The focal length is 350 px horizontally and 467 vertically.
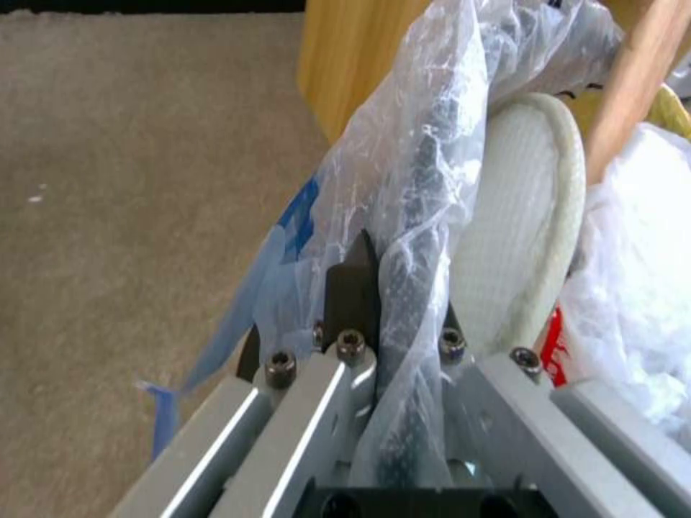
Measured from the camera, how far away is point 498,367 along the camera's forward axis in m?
0.088

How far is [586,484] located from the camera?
6.1cm

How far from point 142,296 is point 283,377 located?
17.29 inches

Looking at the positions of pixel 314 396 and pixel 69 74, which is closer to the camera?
pixel 314 396

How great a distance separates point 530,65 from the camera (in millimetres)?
144

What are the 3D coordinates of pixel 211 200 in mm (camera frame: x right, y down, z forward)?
(-213, -75, 563)

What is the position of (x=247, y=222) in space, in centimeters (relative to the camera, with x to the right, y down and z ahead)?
(-15.4, -4.7, 56.2)

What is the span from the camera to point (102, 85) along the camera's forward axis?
61.3 centimetres

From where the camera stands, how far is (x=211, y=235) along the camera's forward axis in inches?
20.87

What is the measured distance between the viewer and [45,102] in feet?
1.833

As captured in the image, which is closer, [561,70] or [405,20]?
[561,70]

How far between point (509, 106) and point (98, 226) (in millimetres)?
531

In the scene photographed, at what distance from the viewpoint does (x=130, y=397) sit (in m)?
0.394

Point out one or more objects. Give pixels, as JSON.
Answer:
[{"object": "white slipper", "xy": [518, 229]}]

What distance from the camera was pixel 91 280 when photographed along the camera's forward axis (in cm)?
44.5

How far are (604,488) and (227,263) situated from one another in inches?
19.85

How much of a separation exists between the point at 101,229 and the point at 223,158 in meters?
0.210

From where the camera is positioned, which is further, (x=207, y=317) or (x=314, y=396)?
(x=207, y=317)
